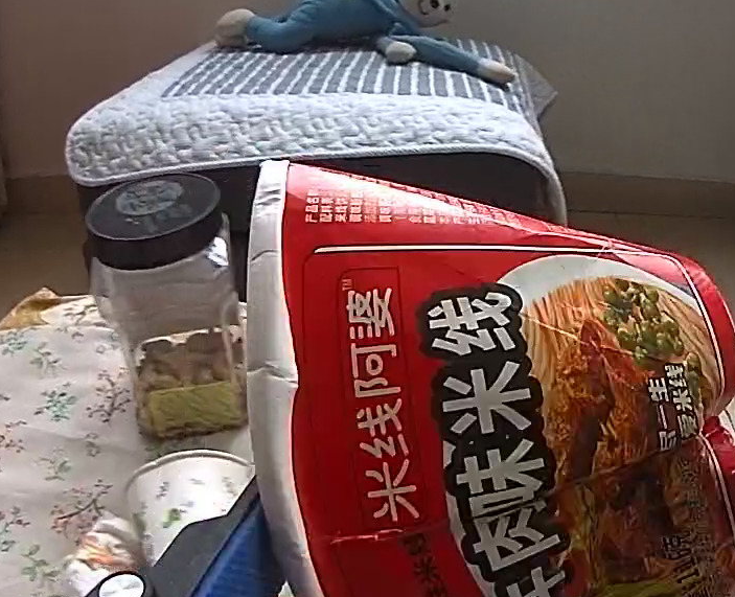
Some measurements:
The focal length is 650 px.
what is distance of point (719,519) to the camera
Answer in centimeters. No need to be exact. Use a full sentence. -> From where the picture was taken, point (719,519) is about 10 centimeters away.
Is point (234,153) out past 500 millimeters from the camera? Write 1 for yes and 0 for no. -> 1
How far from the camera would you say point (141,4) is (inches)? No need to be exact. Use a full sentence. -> In camera coordinates, point (141,4) has a depth of 45 inches.
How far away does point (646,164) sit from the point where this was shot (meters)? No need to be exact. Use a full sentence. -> Point (646,164) sits 1.27 meters from the camera.
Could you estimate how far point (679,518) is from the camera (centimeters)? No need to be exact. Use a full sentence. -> From where the picture was taken, point (679,518) is about 10 centimeters away.
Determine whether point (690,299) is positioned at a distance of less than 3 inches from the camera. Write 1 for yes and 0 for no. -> 0
